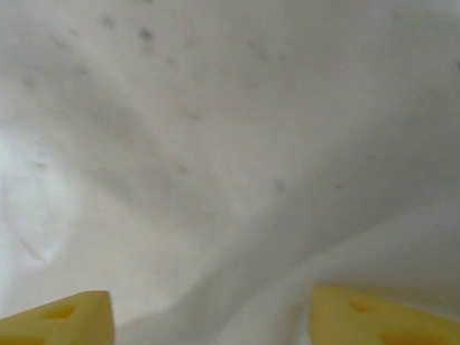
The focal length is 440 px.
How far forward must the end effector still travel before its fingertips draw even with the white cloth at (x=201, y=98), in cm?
5.9
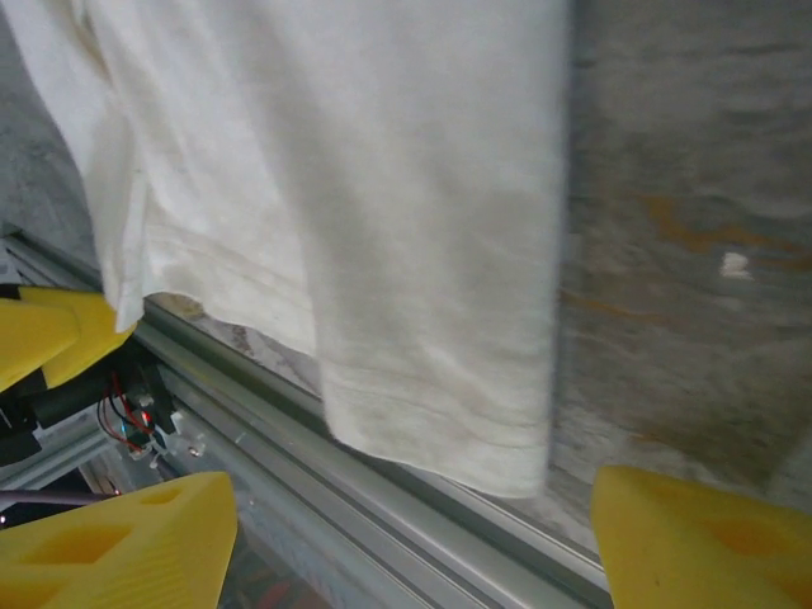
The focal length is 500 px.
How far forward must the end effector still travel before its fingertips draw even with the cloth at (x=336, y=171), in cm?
5.0
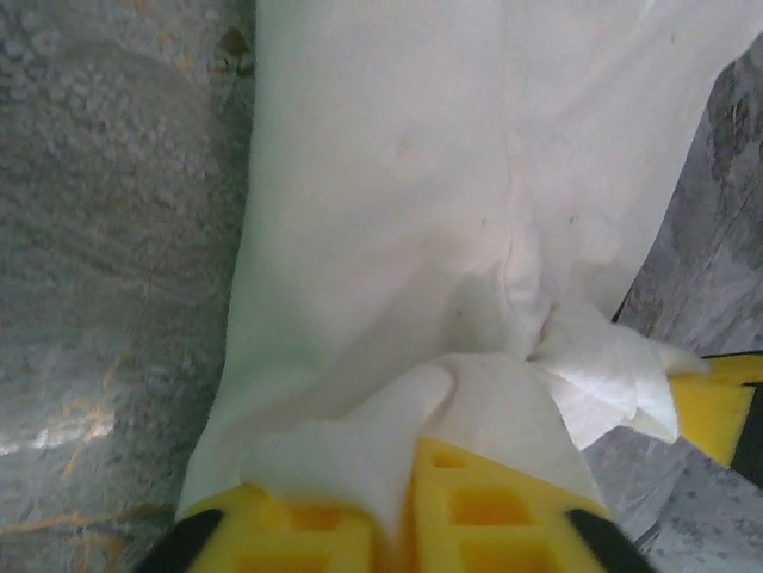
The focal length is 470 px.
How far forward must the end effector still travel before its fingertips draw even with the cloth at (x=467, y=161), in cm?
5.6
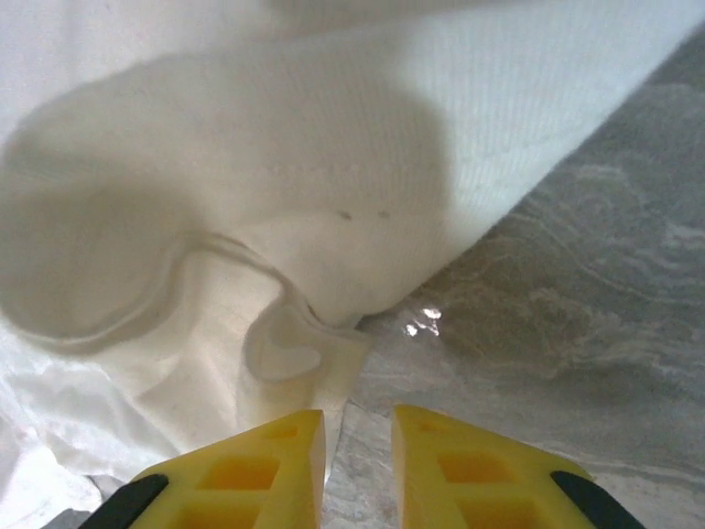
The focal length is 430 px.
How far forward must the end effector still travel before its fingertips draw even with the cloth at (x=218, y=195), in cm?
2.8
